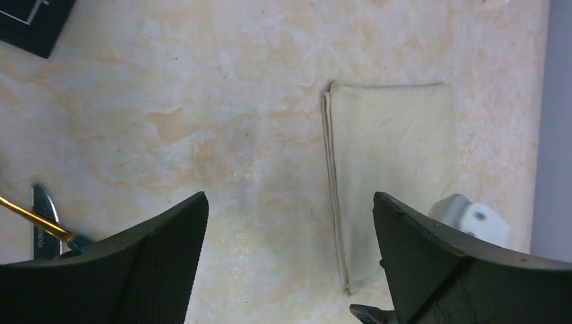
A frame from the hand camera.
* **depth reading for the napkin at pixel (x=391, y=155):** 39.6 centimeters.
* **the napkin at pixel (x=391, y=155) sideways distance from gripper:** 13.7 centimeters to the right.
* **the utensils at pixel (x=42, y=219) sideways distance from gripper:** 17.4 centimeters to the left.
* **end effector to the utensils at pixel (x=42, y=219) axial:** 1.7 centimeters.
